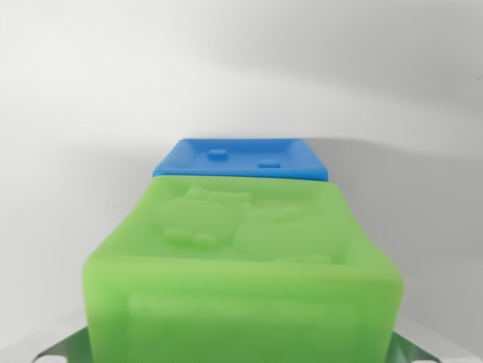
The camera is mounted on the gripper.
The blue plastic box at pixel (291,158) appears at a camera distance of 14 centimetres.
